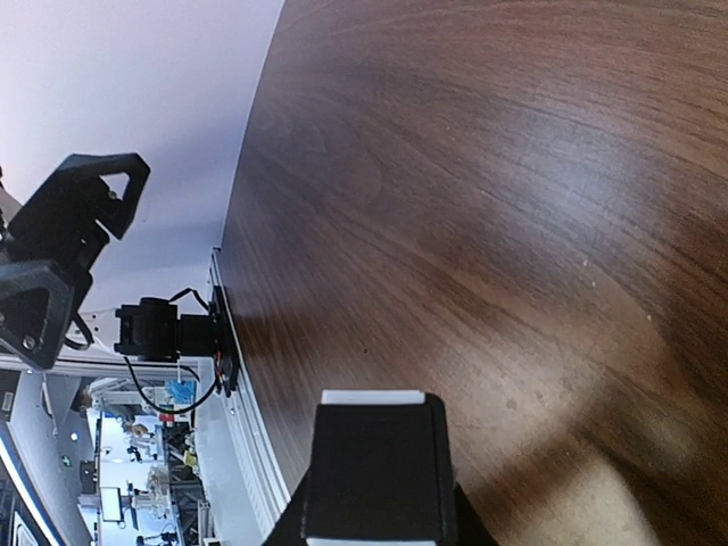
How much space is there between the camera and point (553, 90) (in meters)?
0.117

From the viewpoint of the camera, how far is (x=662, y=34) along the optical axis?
79mm

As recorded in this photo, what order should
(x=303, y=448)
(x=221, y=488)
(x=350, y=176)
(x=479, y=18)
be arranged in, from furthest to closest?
(x=221, y=488) → (x=303, y=448) → (x=350, y=176) → (x=479, y=18)

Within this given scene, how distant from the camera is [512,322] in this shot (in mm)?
129

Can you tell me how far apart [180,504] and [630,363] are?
3656mm

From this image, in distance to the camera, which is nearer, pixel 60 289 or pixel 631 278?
pixel 631 278

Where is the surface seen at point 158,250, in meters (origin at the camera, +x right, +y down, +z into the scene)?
(-0.392, -0.037, 0.644)

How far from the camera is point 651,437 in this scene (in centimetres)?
8.0

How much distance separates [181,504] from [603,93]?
12.137ft

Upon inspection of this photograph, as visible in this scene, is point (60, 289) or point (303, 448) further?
point (303, 448)

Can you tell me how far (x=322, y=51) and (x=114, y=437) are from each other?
14.814 feet

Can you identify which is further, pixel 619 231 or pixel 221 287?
pixel 221 287

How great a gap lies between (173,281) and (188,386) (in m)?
0.323

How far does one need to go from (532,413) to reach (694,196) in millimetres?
85

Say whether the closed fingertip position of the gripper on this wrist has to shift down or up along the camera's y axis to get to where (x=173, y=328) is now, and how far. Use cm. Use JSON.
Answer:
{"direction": "down", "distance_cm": 2.5}

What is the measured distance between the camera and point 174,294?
70.7 centimetres

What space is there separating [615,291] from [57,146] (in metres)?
0.726

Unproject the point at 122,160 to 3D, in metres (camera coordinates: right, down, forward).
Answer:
(-0.134, -0.060, 0.174)

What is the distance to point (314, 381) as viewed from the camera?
263mm

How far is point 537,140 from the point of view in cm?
12.3

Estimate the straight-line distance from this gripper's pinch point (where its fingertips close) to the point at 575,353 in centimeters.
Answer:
7.0

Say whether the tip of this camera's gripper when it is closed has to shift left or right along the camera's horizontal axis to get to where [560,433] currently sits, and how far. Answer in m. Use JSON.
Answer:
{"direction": "right", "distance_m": 0.060}

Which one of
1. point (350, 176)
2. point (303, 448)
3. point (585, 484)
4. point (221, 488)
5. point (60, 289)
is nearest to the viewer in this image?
point (585, 484)

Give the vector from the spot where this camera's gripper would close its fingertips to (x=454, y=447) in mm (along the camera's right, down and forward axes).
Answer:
(33, 18, 53)

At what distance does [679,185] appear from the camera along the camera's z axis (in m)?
0.080

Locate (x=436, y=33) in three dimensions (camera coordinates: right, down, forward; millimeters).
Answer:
(35, -124, 174)

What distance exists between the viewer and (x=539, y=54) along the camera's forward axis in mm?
121
